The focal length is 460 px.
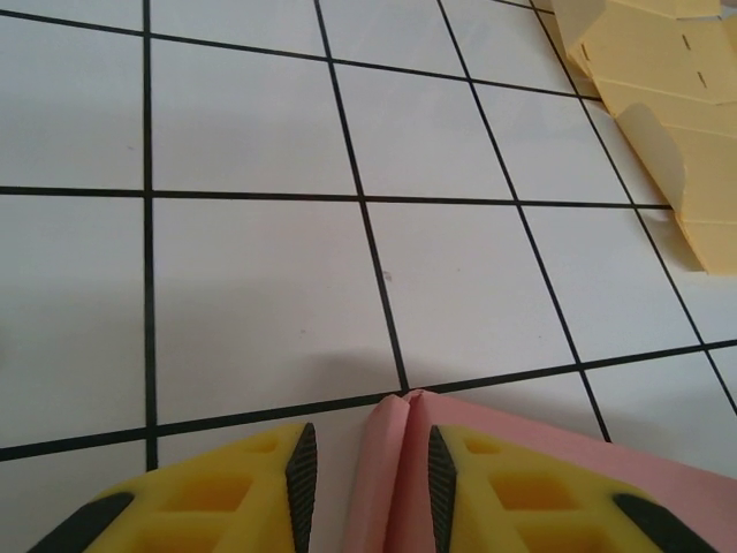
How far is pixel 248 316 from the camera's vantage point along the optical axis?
188 mm

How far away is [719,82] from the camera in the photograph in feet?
1.392

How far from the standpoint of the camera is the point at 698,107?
15.76 inches

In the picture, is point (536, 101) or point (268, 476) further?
point (536, 101)

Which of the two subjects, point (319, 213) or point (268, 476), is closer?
point (268, 476)

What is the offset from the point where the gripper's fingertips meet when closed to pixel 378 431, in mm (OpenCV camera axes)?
(3, 23, 76)

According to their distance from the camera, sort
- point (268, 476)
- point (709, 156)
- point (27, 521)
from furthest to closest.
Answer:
point (709, 156)
point (27, 521)
point (268, 476)

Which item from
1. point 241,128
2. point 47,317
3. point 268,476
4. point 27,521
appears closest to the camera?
point 268,476

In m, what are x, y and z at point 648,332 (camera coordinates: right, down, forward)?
(0.163, 0.031, 0.260)

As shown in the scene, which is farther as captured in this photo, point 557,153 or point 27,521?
point 557,153

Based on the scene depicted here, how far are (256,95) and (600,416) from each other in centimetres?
24.1

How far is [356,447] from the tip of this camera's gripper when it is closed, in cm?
9.1

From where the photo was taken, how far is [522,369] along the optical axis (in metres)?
0.221

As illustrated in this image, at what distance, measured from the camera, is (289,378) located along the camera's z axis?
0.597 ft

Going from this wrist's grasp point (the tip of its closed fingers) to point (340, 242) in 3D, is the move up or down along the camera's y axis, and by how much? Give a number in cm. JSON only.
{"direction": "up", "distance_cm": 5.2}

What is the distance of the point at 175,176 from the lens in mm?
204

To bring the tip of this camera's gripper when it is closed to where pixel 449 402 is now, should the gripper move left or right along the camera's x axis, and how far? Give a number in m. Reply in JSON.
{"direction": "right", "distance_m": 0.031}

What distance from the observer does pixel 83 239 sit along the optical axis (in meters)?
0.179

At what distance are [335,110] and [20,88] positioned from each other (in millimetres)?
147

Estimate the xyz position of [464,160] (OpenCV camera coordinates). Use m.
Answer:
(0.059, -0.071, 0.272)

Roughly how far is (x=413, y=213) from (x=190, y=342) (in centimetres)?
12.8

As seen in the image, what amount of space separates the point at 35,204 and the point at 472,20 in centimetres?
31.7

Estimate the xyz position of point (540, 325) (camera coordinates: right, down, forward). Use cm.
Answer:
(9.1, 2.4, 23.6)

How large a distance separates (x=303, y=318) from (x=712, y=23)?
0.523 m

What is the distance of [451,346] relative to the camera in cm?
21.3

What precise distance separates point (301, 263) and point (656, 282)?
0.224m

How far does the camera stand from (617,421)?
22.5 centimetres
